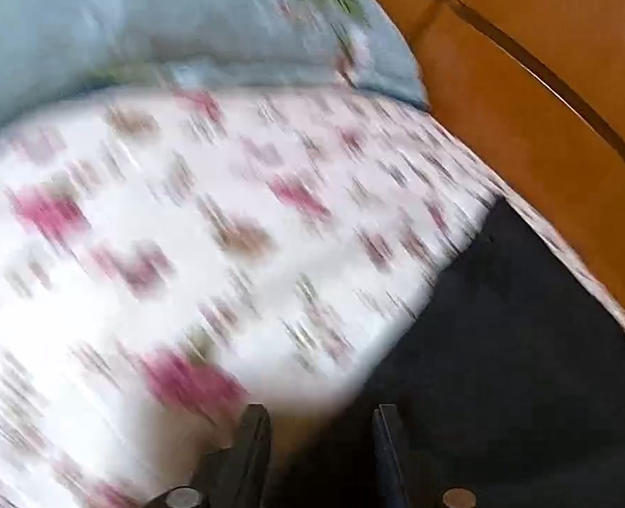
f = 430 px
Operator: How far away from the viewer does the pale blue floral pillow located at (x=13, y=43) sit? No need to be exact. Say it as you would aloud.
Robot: eighteen centimetres
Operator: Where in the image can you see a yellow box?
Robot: not in frame
